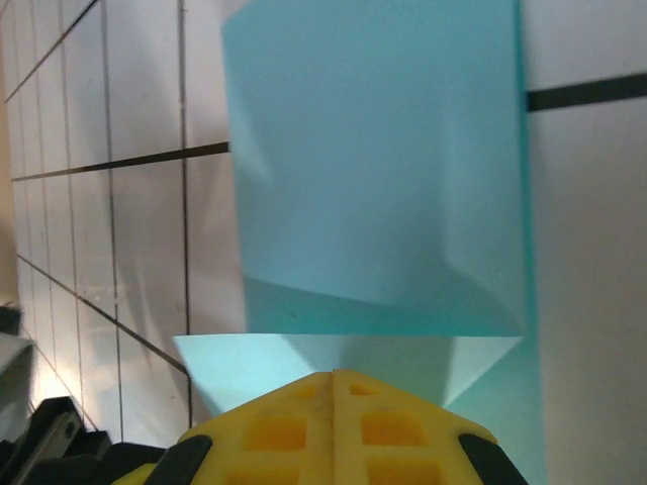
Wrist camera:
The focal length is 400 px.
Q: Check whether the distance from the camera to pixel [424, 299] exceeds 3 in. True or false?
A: true
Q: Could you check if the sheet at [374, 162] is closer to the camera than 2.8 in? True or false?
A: false
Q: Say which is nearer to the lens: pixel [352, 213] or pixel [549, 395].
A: pixel [549, 395]
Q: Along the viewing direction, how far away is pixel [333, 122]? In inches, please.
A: 4.3
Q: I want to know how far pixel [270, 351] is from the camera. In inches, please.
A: 4.5
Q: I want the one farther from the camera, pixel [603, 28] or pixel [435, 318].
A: pixel [435, 318]
